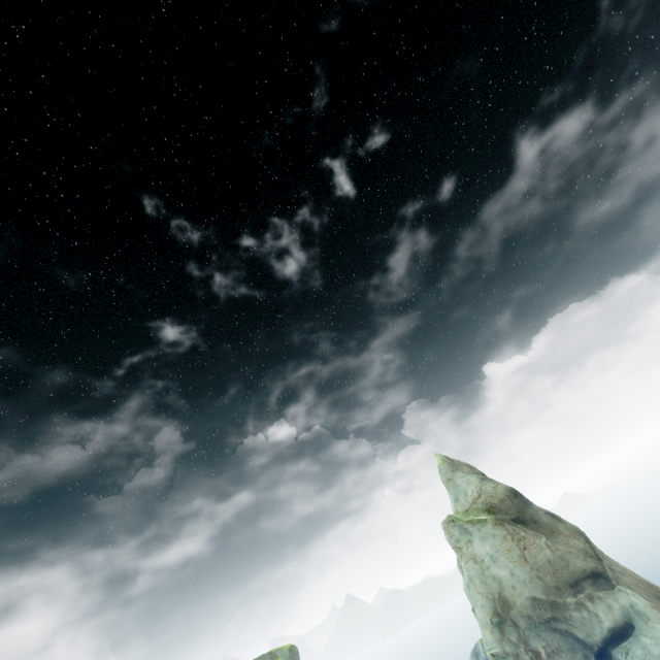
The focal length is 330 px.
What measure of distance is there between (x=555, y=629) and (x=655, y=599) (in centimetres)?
791

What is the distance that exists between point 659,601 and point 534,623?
9.41 metres

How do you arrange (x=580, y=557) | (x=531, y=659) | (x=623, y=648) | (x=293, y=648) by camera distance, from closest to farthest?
1. (x=623, y=648)
2. (x=531, y=659)
3. (x=580, y=557)
4. (x=293, y=648)

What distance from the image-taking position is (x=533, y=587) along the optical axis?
1120 inches

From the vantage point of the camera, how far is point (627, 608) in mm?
25484

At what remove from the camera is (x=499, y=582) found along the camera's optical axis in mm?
29969

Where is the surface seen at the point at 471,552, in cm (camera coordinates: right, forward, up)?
(1399, 3256, -2193)

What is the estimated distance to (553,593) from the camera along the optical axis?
91.5 feet

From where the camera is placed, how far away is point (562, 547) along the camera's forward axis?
97.3 ft

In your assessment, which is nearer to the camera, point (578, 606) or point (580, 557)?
point (578, 606)

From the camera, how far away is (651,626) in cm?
2423

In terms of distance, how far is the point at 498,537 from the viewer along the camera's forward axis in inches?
1252

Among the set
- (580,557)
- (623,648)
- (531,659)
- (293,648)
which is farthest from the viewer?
(293,648)

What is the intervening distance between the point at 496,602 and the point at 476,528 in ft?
19.0

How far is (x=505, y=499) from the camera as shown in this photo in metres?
34.1

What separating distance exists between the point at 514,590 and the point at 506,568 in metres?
1.55

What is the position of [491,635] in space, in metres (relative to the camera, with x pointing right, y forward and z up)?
(14.04, 28.70, -26.60)

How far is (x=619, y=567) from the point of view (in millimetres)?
28641

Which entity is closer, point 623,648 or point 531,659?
point 623,648

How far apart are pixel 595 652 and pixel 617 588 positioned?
5.00 meters

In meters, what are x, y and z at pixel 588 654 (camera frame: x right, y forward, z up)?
(20.15, 25.73, -25.29)

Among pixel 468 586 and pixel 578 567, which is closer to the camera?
pixel 578 567

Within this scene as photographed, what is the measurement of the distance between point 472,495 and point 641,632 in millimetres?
14364
